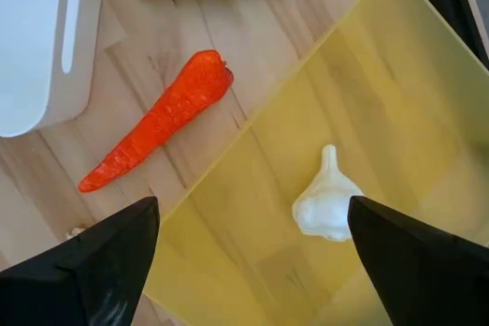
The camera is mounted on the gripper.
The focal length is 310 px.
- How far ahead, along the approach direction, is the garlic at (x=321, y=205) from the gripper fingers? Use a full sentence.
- Depth-wise, along the approach, the garlic at (x=321, y=205) lies in front of the fingers by 0.097 m.
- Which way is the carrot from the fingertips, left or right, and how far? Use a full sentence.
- The arm's lateral step to align the jaws with the carrot is 0.027 m to the left.
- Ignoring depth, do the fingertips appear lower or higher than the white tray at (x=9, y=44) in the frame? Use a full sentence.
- In the frame, the fingertips appear lower than the white tray at (x=9, y=44).
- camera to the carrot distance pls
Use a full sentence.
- The camera sees the carrot at a depth of 0.211 m.
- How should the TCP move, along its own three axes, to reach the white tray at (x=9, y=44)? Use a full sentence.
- In the gripper's frame, the offset from the fingertips to the white tray at (x=9, y=44) is 0.170 m to the left, 0.056 m up and 0.144 m forward.
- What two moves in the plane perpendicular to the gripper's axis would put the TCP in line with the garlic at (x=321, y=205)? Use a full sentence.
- In the gripper's own frame, pointing the fingers straight at the garlic at (x=321, y=205) calls for a shift of 0.059 m to the right and 0.052 m down.
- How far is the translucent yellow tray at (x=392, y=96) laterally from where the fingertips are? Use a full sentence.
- The horizontal offset in the image from the tool tip to the translucent yellow tray at (x=392, y=96) is 0.134 m to the right.
